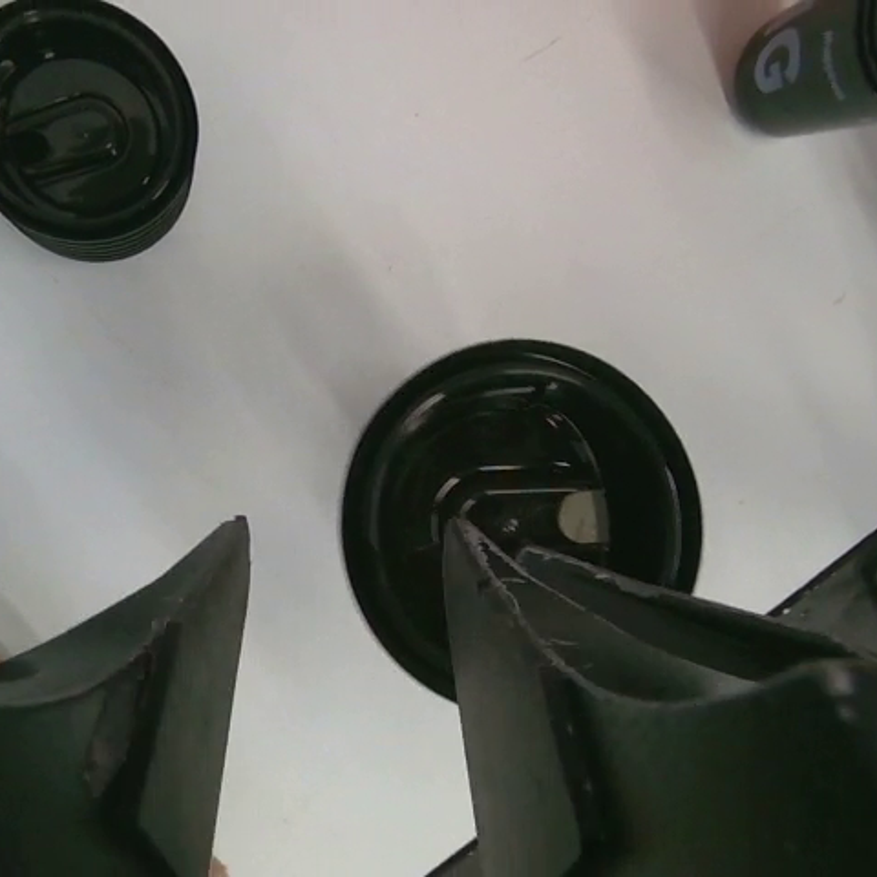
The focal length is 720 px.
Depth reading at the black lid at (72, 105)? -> About 277 mm
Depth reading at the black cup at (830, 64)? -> About 341 mm
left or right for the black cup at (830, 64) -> Right
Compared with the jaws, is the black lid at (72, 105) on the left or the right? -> Left
